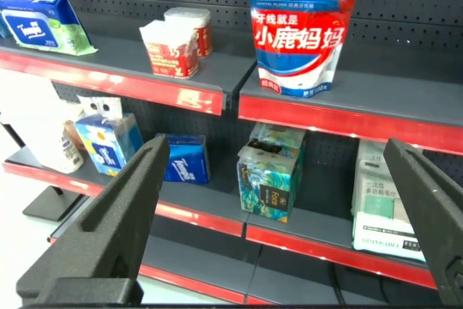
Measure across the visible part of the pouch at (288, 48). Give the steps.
Real size ≈ 13.3 cm
Endpoints: (255, 48), (341, 48)
Size in pixels = 341 - 255 = 86 px
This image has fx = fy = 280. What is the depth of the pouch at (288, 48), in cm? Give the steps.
Distance = focal length × real size / size in pixels = 280 × 13.3 / 86 = 43.3 cm
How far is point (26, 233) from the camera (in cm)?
119.4
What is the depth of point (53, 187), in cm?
134.3
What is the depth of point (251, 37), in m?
0.650
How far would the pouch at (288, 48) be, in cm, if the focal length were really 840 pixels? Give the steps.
Distance = focal length × real size / size in pixels = 840 × 13.3 / 86 = 129.9 cm
